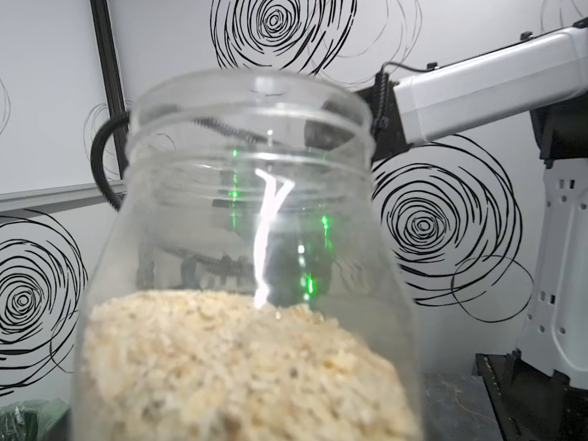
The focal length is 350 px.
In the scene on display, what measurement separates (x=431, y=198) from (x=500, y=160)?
0.121 meters

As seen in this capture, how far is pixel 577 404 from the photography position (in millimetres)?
378

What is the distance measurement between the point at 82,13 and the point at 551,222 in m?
0.981

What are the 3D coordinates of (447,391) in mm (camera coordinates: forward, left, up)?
(639, -238, -255)

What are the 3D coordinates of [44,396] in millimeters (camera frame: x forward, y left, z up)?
(638, 485, -319)

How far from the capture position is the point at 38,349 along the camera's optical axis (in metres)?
0.634

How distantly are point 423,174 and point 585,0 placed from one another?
12.92 inches

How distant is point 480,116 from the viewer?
34.1 centimetres

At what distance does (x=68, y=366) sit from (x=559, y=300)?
808mm

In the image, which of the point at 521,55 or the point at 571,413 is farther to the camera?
the point at 571,413

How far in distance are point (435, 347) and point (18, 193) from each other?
0.830 meters

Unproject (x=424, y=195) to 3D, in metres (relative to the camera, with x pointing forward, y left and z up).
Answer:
(0.712, -0.235, 0.048)

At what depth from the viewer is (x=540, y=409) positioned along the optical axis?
39.6cm

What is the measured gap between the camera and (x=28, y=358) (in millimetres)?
613

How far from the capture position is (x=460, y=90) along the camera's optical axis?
0.333m

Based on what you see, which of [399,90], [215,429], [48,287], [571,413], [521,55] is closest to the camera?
[215,429]

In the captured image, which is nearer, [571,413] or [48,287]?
[571,413]

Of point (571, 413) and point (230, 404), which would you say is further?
point (571, 413)

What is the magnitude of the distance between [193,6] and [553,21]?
26.43 inches

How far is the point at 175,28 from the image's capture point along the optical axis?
776mm

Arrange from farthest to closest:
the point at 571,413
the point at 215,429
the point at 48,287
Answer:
the point at 48,287 → the point at 571,413 → the point at 215,429

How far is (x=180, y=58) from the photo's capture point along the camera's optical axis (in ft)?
2.579

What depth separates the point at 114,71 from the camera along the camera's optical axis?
2.697 feet
